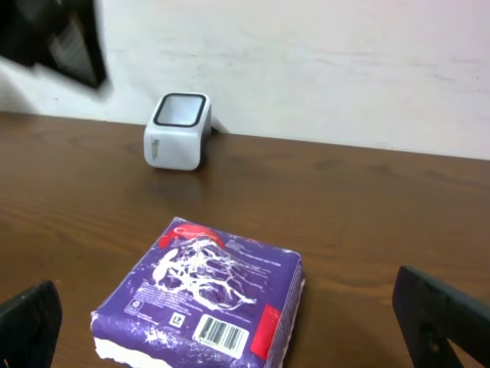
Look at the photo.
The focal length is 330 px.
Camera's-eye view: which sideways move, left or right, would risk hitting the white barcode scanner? Left
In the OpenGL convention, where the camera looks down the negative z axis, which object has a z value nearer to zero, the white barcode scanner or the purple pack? The purple pack
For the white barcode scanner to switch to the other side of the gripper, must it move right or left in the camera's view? Right
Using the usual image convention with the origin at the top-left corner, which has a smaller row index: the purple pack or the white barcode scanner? The white barcode scanner
